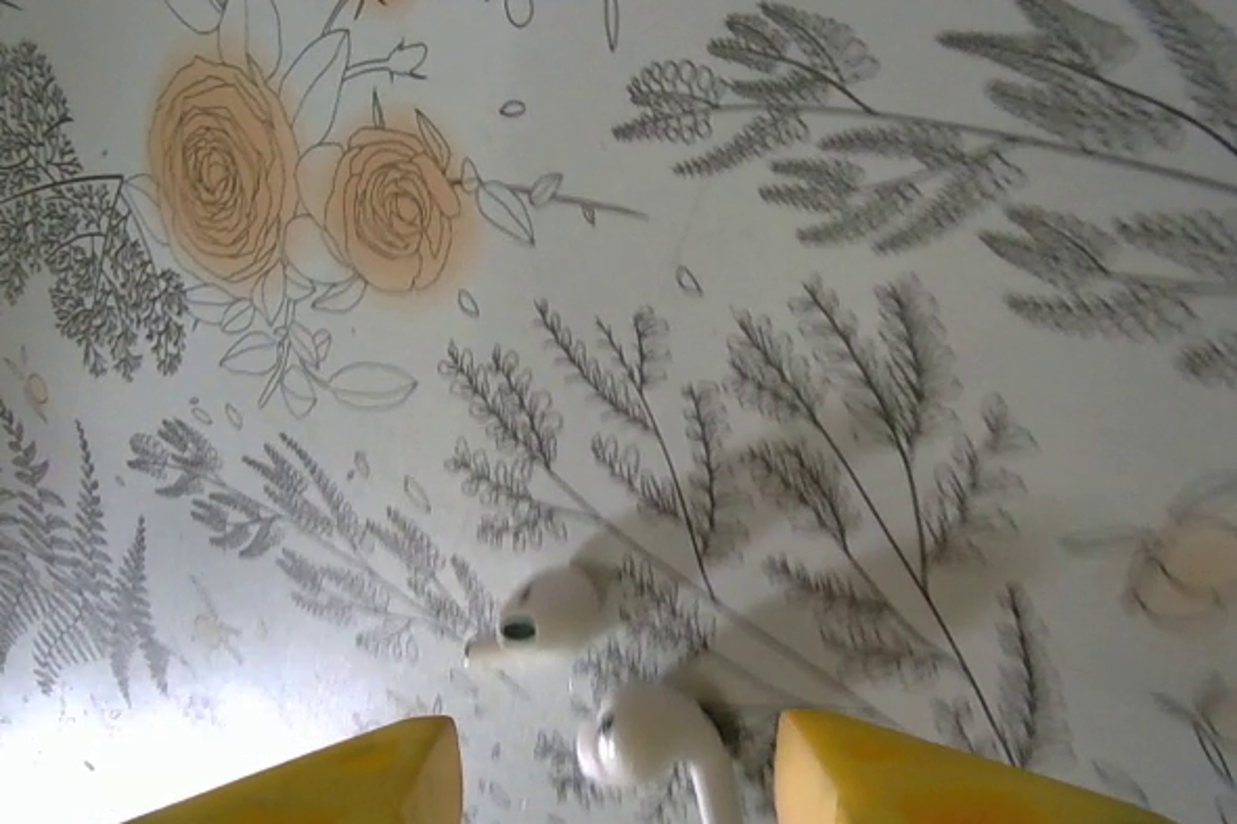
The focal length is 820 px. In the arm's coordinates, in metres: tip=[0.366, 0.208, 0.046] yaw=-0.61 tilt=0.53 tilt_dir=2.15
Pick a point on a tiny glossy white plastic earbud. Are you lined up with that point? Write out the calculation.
Tiny glossy white plastic earbud: at (553, 613)
Spot straight below the gripper: (724, 627)
Gap right in the picture ≈ -0.023 m
Gap up in the picture ≈ 0.003 m
Picture right, in the arm's axes = (cos(yaw), sin(yaw)) = (cos(-0.61), sin(-0.61)) = (0.820, -0.573)
Picture up, in the arm's axes = (-sin(yaw), cos(yaw)) = (0.573, 0.820)
Move = gap right * picture right + gap up * picture up = -0.023 * (0.820, -0.573) + 0.003 * (0.573, 0.820) = (-0.017, 0.016) m
New position = tip + move = (0.366, 0.208) + (-0.017, 0.016) = (0.349, 0.224) m
Distance to move = sqrt((-0.017)^2 + 0.016^2) = 0.023 m
Lined up (within 0.02 m)? 0.023 >= 0.02, so no
